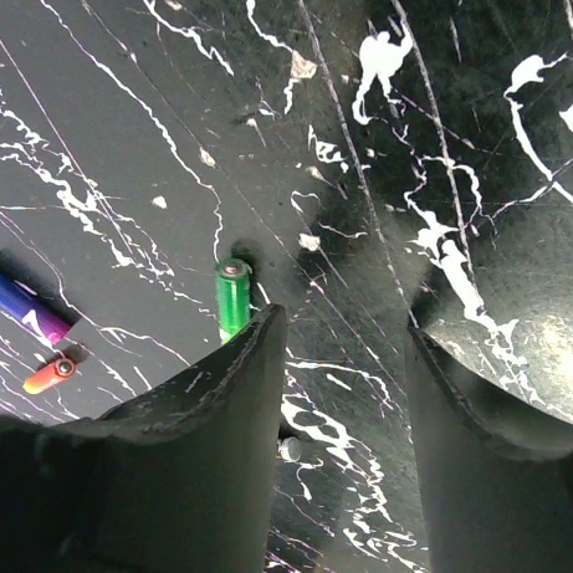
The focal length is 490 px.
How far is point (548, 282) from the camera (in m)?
0.126
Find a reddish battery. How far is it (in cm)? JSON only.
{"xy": [60, 368], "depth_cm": 23.5}
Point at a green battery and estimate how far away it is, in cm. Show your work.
Position in the image: (234, 271)
Opposite edges: (218, 301), (249, 301)
Apparent span = 249 − 218 = 31 px
Real span ≈ 1.0 cm
Distance from the camera = focal length × real span ÷ apparent span = 490 × 1.0 ÷ 31 = 15.8 cm
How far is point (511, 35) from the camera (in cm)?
9.2
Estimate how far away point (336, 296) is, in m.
0.153
